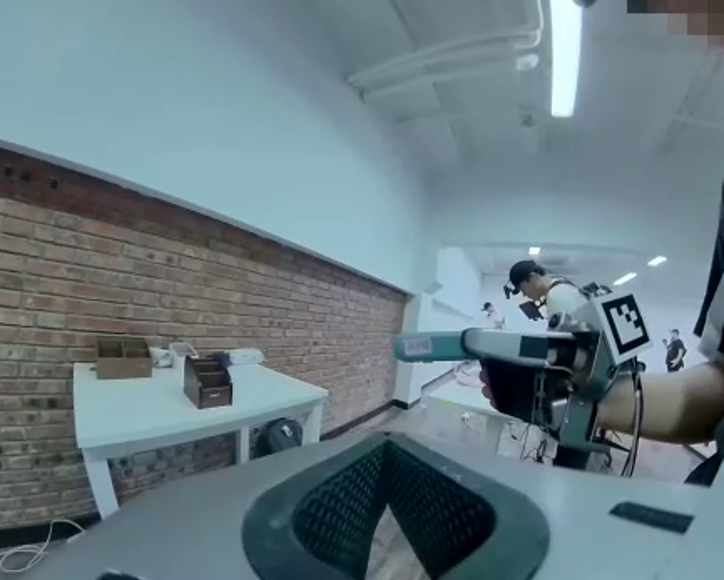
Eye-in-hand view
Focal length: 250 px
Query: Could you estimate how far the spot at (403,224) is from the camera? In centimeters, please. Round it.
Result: 247
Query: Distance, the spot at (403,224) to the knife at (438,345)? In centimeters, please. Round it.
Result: 237
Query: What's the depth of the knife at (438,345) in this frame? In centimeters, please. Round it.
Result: 23
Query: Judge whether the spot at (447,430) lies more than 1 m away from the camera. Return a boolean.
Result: True
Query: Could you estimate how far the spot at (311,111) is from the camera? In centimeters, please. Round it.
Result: 136
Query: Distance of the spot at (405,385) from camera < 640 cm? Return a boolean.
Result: True
